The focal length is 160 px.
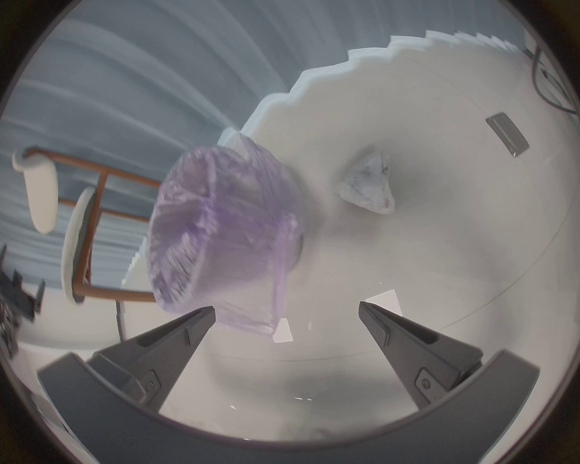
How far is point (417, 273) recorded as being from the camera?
22.2cm

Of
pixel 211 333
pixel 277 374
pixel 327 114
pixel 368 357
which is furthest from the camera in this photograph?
pixel 211 333

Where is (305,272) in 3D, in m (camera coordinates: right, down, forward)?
(0.034, 0.087, 0.330)

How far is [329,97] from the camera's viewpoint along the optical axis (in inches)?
14.72

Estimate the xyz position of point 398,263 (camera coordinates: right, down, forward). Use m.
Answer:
(0.197, 0.056, 0.243)

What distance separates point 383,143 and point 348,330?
40.0 centimetres

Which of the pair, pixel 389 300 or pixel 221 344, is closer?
pixel 389 300

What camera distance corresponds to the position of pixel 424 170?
0.778ft

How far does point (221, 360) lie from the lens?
1.338 ft

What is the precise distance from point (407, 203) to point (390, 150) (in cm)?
12.4

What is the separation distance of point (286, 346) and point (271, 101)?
2.585 ft

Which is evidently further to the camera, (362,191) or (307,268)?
(307,268)

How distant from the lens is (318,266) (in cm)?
31.8

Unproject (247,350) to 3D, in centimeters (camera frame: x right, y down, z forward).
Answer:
(-11.6, 33.0, 36.4)

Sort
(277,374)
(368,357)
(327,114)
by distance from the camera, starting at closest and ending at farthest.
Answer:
1. (368,357)
2. (277,374)
3. (327,114)

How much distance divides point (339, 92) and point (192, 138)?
0.532 meters

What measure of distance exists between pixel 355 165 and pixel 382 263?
0.194 metres

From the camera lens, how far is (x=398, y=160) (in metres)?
0.266

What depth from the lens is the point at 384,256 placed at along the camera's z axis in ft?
0.846

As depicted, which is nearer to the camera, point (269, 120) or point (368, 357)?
point (368, 357)

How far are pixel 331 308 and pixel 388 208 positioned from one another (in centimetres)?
21.6

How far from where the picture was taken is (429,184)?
230 millimetres

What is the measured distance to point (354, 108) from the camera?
1.082 feet
